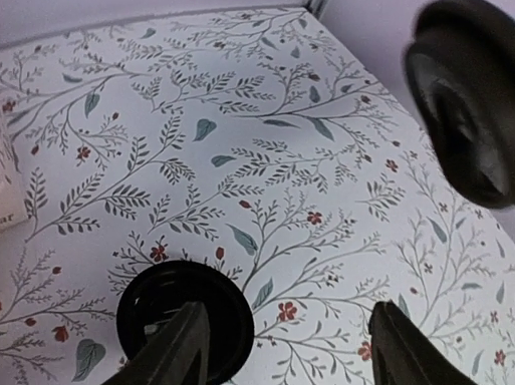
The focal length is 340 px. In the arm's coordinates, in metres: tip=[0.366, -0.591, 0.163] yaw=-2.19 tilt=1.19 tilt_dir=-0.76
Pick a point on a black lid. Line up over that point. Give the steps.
Black lid: pixel (162, 307)
Going straight down, the gripper lands at: (222, 357)
Offset right in the image ≈ -0.043 m
Offset up in the image ≈ 0.031 m
Image right, in the arm's axes = (cos(yaw), sin(yaw)) = (cos(-2.19), sin(-2.19)) = (-0.580, -0.814)
Image up, in the arm's axes = (-sin(yaw), cos(yaw)) = (0.814, -0.580)
Move = offset right × image right + offset up × image up = -0.043 × (-0.580, -0.814) + 0.031 × (0.814, -0.580) = (0.050, 0.017) m
New position = tip + move = (0.366, -0.591) + (0.050, 0.017) = (0.416, -0.574) m
Distance to move = √(0.050² + 0.017²) = 0.053 m
Lined up before the move (within 0.02 m)? 0.053 ≥ 0.02, so no
